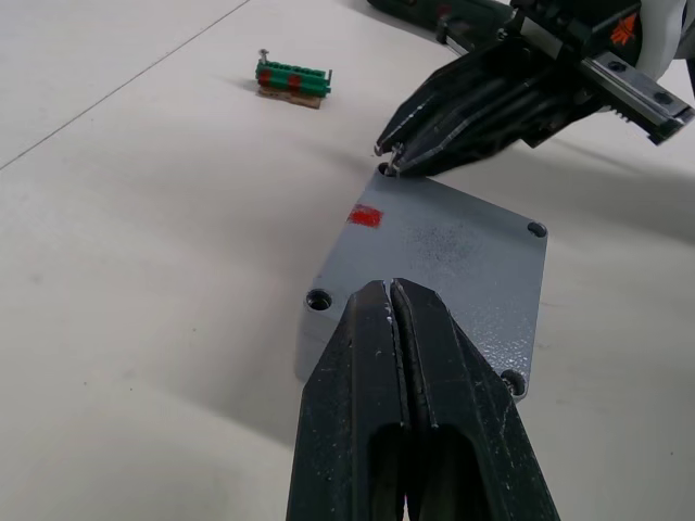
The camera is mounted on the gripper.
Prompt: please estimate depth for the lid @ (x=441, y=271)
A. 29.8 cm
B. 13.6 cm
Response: B. 13.6 cm

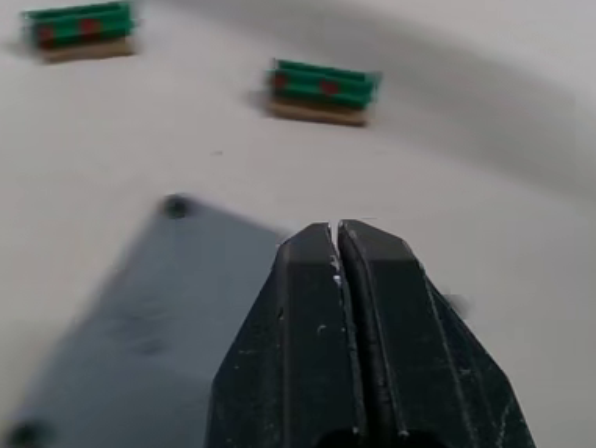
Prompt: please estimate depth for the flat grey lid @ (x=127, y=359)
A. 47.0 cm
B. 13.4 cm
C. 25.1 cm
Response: B. 13.4 cm

